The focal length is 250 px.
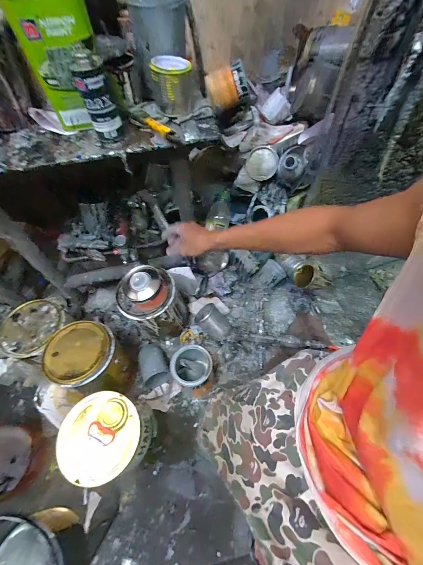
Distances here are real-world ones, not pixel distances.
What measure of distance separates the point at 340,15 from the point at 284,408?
1.01 m

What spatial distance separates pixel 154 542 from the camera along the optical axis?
57.7 centimetres

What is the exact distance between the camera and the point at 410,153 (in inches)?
25.55

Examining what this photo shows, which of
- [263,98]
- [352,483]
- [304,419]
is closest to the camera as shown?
[352,483]

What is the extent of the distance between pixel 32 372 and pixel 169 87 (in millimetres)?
793

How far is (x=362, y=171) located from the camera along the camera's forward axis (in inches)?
27.00

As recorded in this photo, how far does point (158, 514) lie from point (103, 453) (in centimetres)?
25.6

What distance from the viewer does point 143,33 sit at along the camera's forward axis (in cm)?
45.2

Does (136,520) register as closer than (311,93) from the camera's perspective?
Yes

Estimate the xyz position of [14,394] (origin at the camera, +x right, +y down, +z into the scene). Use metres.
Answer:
(-0.593, 0.336, 0.757)

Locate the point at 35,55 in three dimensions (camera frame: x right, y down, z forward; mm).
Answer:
(-279, -358, 398)

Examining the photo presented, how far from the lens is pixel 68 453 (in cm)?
50.3

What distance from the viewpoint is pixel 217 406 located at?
59.4 cm

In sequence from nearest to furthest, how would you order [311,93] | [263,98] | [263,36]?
[311,93] → [263,36] → [263,98]

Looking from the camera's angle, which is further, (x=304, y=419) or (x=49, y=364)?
(x=49, y=364)

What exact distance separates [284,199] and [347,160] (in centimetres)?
19.0

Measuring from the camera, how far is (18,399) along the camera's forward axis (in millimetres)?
751

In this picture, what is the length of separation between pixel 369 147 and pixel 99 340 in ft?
2.67

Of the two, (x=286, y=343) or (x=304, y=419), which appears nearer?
(x=304, y=419)

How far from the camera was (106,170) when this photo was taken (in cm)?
76.7

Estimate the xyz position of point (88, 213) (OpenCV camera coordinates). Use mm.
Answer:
(-381, -213, 782)

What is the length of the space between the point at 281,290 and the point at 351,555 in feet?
2.25

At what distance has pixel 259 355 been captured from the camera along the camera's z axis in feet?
2.54
